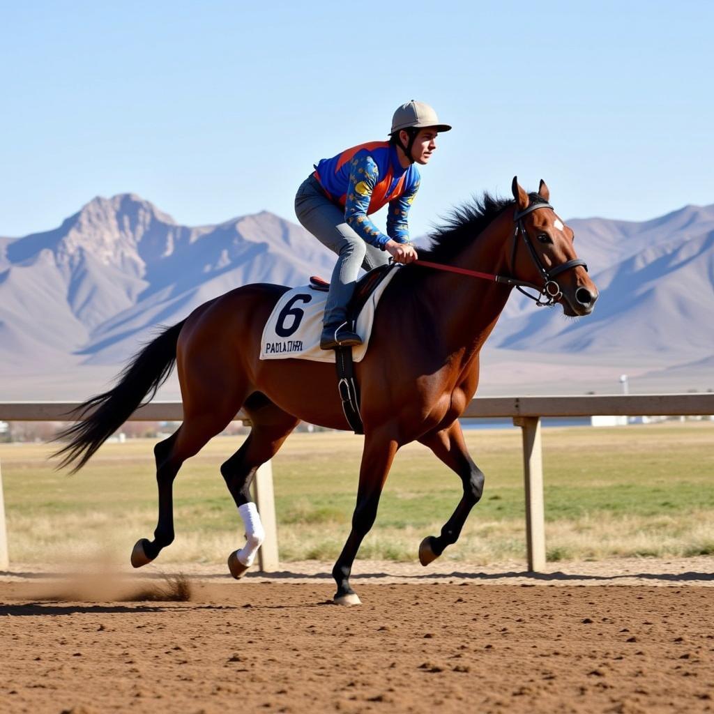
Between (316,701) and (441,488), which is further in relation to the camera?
(441,488)

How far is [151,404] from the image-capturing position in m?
17.4

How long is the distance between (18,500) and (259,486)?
973 inches

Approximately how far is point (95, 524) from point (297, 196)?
12701 millimetres

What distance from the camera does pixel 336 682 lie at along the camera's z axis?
28.9 feet

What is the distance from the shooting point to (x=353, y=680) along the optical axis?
882 centimetres

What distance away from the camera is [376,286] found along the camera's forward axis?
44.4 feet

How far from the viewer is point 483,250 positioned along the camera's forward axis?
517 inches

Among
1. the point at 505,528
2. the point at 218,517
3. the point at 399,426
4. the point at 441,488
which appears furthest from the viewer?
the point at 441,488

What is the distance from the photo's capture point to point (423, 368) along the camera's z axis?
12705 millimetres

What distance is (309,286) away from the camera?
575 inches

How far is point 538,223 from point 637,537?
7431 mm

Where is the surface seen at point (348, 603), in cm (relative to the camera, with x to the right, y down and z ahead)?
(-5, 136, 1304)

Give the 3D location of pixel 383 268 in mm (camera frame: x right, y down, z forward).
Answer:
(158, -519, 13858)

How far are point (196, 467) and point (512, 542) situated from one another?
4499 centimetres

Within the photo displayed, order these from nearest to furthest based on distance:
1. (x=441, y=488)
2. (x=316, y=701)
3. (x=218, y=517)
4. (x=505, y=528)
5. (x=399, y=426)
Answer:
(x=316, y=701), (x=399, y=426), (x=505, y=528), (x=218, y=517), (x=441, y=488)

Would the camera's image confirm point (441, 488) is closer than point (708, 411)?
No

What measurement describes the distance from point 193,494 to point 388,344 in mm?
31879

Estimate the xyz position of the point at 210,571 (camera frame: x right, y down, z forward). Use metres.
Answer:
(-1.09, 1.61, 17.65)

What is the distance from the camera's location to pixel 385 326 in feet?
43.0

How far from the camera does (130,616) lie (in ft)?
42.4

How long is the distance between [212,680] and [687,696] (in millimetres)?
1877

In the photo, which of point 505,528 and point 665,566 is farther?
point 505,528
